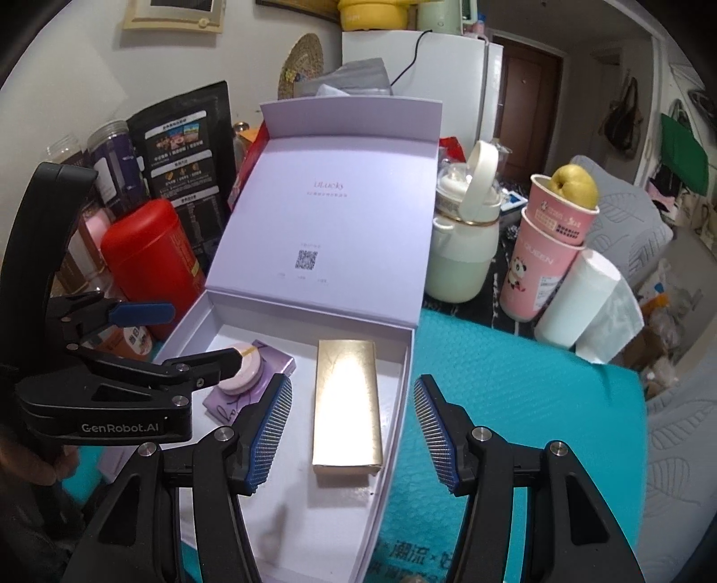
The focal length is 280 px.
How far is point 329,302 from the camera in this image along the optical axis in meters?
0.243

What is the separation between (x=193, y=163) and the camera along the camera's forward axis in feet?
0.866

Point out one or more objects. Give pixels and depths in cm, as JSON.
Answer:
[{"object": "teal mat", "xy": [515, 403], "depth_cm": 22.8}, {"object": "white fridge", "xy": [447, 80], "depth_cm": 58.8}, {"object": "gold carton", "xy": [348, 403], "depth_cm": 17.9}, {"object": "pale green kettle", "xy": [462, 254], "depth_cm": 27.4}, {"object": "yellow pear", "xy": [575, 185], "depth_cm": 18.1}]

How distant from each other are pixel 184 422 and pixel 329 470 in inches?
4.14

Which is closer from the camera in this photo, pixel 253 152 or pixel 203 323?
pixel 203 323

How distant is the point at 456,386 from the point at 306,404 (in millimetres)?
144

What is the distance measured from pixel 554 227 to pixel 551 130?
3.625m

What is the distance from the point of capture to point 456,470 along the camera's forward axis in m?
0.066

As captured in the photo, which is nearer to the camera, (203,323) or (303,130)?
(203,323)

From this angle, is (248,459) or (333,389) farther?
(333,389)

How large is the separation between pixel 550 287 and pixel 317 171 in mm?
301

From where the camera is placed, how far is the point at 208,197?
11.60 inches

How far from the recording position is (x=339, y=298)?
0.799 feet

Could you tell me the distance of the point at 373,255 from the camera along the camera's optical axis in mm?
249

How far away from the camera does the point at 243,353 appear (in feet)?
0.796

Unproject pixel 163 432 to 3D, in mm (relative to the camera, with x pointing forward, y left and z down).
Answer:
(86, 79, 53)

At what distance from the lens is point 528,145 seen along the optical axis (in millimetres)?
2549

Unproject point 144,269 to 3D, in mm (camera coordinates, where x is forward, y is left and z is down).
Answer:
(221, 211, -37)
